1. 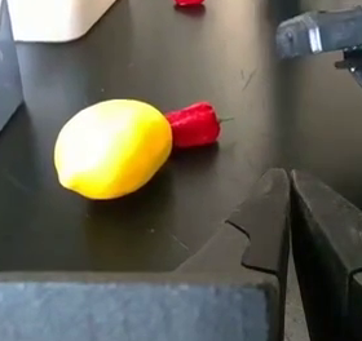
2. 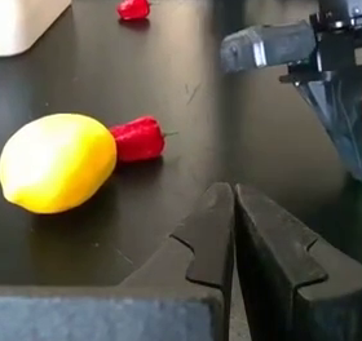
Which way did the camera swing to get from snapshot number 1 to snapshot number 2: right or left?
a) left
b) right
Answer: b
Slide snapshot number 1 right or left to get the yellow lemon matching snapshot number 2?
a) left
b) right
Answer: a
